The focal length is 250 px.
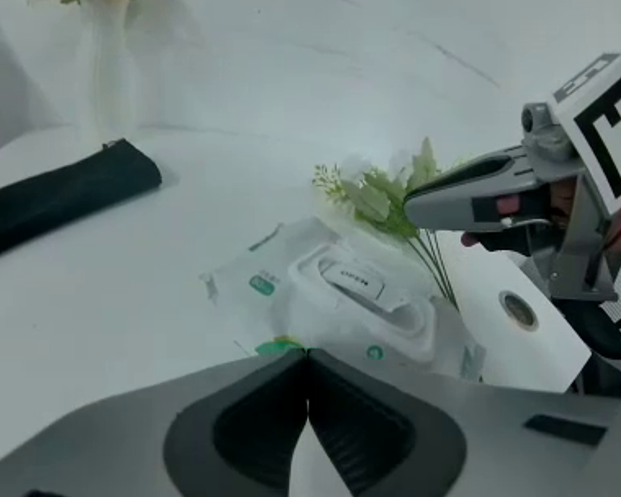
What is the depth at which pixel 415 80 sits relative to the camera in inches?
19.50

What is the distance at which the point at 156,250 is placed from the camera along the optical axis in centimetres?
20.8

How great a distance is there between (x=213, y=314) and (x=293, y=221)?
15.2 centimetres

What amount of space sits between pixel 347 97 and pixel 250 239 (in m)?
0.435

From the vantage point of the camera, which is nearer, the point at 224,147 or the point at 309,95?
the point at 224,147

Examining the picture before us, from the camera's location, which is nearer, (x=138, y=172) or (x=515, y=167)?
(x=515, y=167)

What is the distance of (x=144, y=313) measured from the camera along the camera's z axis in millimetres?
162

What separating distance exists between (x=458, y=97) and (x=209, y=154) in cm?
65.2

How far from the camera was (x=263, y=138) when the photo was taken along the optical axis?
0.503 meters

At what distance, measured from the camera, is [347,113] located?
1.711ft

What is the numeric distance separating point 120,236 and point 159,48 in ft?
1.287

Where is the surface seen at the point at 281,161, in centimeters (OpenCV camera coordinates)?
(-5.2, -15.8, 42.5)

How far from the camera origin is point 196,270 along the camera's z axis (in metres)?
0.206

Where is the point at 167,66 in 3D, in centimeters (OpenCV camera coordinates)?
(-27.5, -34.5, 36.0)

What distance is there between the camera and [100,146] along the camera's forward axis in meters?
0.318

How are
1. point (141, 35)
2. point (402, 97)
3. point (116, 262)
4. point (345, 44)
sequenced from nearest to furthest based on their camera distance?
1. point (116, 262)
2. point (141, 35)
3. point (345, 44)
4. point (402, 97)

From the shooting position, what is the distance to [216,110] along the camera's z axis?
0.447m
